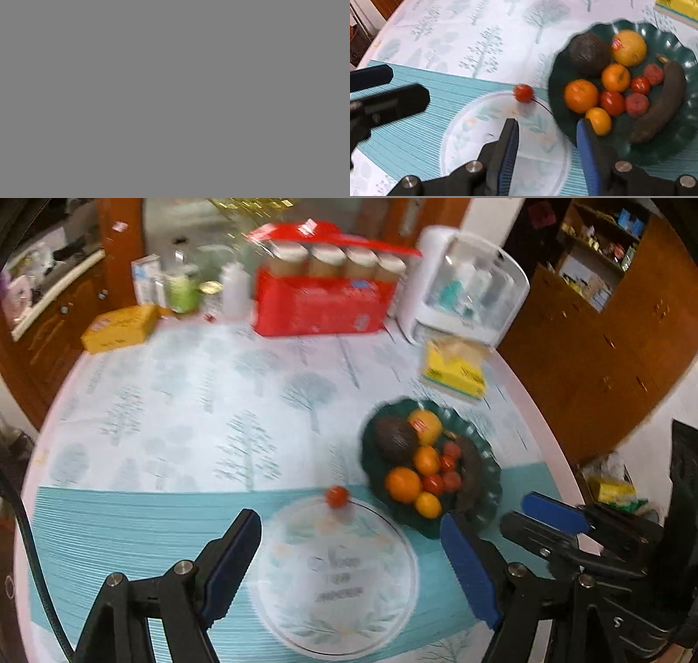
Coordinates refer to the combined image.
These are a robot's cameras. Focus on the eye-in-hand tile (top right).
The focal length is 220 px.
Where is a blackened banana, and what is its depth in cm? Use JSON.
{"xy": [663, 104], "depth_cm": 24.7}
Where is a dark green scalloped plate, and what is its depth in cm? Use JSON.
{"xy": [690, 93], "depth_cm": 25.8}
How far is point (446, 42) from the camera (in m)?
0.436
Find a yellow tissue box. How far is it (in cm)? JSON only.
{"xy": [688, 2], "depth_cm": 32.0}
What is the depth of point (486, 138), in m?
0.300
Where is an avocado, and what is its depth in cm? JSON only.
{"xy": [588, 50], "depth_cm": 29.3}
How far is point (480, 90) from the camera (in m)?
0.350
